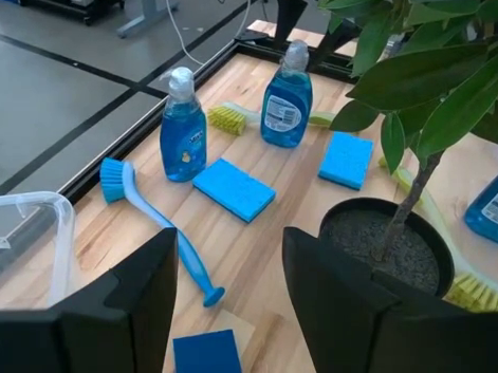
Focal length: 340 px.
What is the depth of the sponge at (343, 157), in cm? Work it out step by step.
Real size ≈ 6.3 cm
Endpoints: (326, 152), (367, 166)
Apparent size = √((367 − 326)² + (166 − 152)²) = 43 px
Distance = focal length × real size ÷ apparent size = 340 × 6.3 ÷ 43 = 49.8 cm
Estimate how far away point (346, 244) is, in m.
0.342
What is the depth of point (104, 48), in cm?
259.0
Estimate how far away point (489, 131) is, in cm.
15.5
